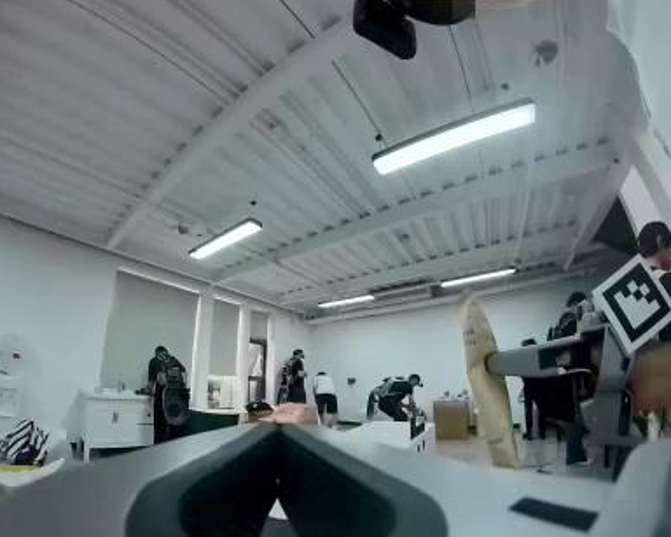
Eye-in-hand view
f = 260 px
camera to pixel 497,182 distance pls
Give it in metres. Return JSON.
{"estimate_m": 2.50}
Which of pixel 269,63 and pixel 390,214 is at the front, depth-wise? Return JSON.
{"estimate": "pixel 269,63"}
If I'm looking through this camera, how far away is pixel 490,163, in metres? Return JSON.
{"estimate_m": 2.40}
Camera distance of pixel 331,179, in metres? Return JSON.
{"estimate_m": 2.50}
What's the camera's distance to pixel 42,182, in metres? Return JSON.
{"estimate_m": 1.66}
